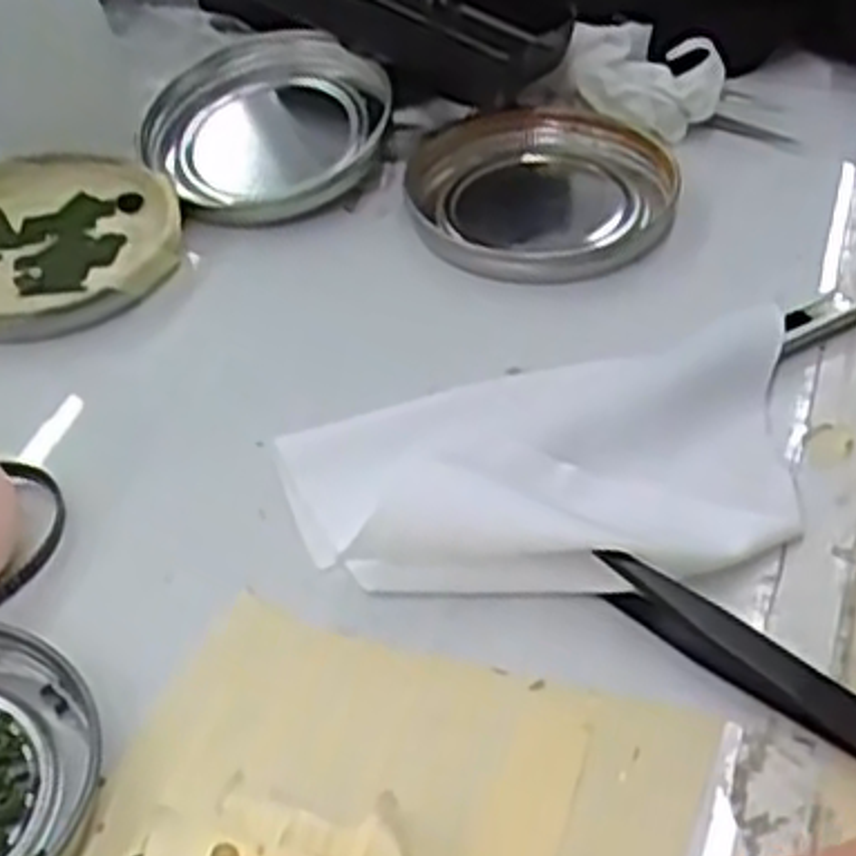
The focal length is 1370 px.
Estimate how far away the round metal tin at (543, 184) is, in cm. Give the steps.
Endpoints: (404, 188), (681, 188)
Physical size ≈ 8.1 cm
Size in the image = 681 − 404 = 277 px
Depth = focal length × physical size / size in the image = 1370 × 8.1 / 277 = 40.1 cm
